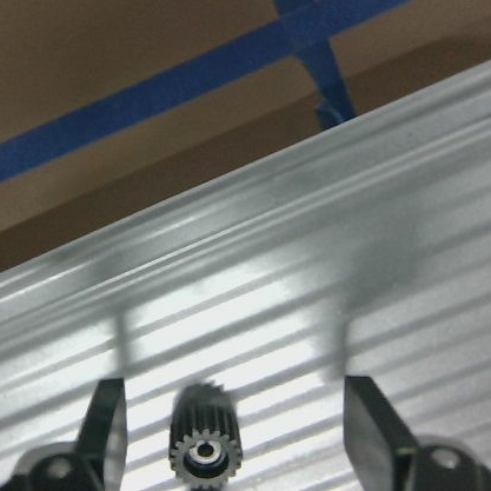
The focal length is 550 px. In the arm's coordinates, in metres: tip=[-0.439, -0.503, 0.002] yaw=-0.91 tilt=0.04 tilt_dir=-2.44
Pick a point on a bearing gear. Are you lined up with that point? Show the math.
Bearing gear: pixel (205, 444)
Where the gripper would land: (231, 394)
Gap right in the image ~ -0.009 m
Gap up in the image ~ -0.011 m
Image right, in the arm's axes = (cos(yaw), sin(yaw)) = (cos(-0.91), sin(-0.91)) = (0.614, -0.790)
Image up, in the arm's axes = (-sin(yaw), cos(yaw)) = (0.790, 0.614)
Move = gap right * image right + gap up * image up = -0.009 * (0.614, -0.790) + (-0.011) * (0.790, 0.614) = (-0.014, 0.000) m
New position = tip + move = (-0.439, -0.503) + (-0.014, 0.000) = (-0.453, -0.503) m
Length of the move = sqrt((-0.014)**2 + 0.000**2) = 0.014 m
Lined up (within 0.02 m)? 0.014 < 0.02, so yes
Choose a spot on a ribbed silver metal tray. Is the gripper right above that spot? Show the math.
Ribbed silver metal tray: pixel (428, 254)
Where the gripper would land: (231, 394)
Gap right in the image ~ 0.057 m
Gap up in the image ~ 0.043 m
Image right, in the arm's axes = (cos(yaw), sin(yaw)) = (cos(-0.91), sin(-0.91)) = (0.614, -0.790)
Image up, in the arm's axes = (-sin(yaw), cos(yaw)) = (0.790, 0.614)
Move = gap right * image right + gap up * image up = 0.057 * (0.614, -0.790) + 0.043 * (0.790, 0.614) = (0.069, -0.019) m
New position = tip + move = (-0.439, -0.503) + (0.069, -0.019) = (-0.370, -0.522) m
Length of the move = sqrt(0.069**2 + (-0.019)**2) = 0.072 m
Lined up (within 0.02 m)? 0.072 >= 0.02, so no
